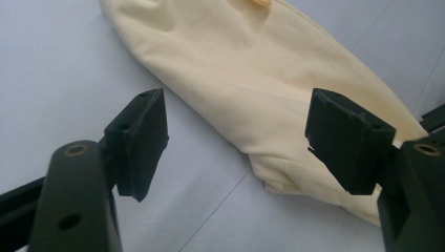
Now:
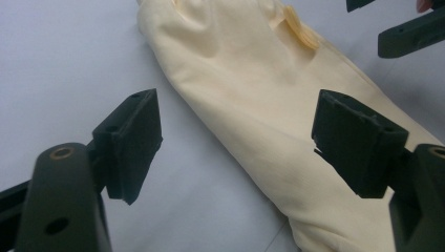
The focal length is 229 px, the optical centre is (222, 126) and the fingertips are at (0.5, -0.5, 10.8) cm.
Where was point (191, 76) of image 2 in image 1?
[152, 48]
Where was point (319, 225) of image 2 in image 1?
[268, 154]
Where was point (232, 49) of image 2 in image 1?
[188, 21]
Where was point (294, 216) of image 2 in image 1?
[250, 152]
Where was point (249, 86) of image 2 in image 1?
[207, 52]
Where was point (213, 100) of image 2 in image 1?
[175, 67]
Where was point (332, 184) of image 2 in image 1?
[278, 120]
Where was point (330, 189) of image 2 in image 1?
[276, 124]
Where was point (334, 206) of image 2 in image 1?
[280, 137]
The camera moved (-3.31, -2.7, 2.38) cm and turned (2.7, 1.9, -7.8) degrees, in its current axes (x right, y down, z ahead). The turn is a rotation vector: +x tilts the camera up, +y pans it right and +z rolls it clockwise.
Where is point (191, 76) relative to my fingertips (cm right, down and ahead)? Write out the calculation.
Match in image 1: (152, 48)
Lens distortion: small
Corrected for the turn = (152, 48) rotated by (-2.7, -1.9, 7.8) degrees = (155, 50)
Shift in x = 155 − 191 = -36 px
Pixels from centre = 155 − 222 = -67 px
Depth = (focal length × move right − pixels from centre × move ahead) / shift = (229 × (-3.31) − (-67) × 2.38) / (-36) = (-757.99 − (-159.46)) / (-36) = -598.53 / (-36) = 16.6 cm
Right of the camera = (x − centre x) × depth / focal length = (191 − 222) × 16.6 / 229 = -2.2 cm
Down from the camera = (y − centre y) × depth / focal length = (76 − 126) × 16.6 / 229 = -3.6 cm
From the fingertips = (right, down, depth) − fingertips = (-2.2, -3.6, 16.6) − (0.5, -0.5, 10.8) = (-2.7, -3.1, 5.8) cm
Between the fingers? no
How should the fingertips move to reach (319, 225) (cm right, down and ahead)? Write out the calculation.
Match in image 1: (268, 154)
Lens distortion: small
Corrected for the turn = (268, 154) rotated by (-2.7, -1.9, 7.8) degrees = (256, 170)
Shift in x = 256 − 319 = -63 px
Pixels from centre = 256 − 222 = 34 px
Depth = (focal length × move right − pixels from centre × move ahead) / shift = (229 × (-3.31) − 34 × 2.38) / (-63) = (-757.99 − 80.92) / (-63) = -838.91 / (-63) = 13.3 cm
Right of the camera = (x − centre x) × depth / focal length = (319 − 222) × 13.3 / 229 = 5.6 cm
Down from the camera = (y − centre y) × depth / focal length = (225 − 126) × 13.3 / 229 = 5.7 cm
From the fingertips = (right, down, depth) − fingertips = (5.6, 5.7, 13.3) − (0.5, -0.5, 10.8) = (5.1, 6.2, 2.5) cm
Between the fingers? no
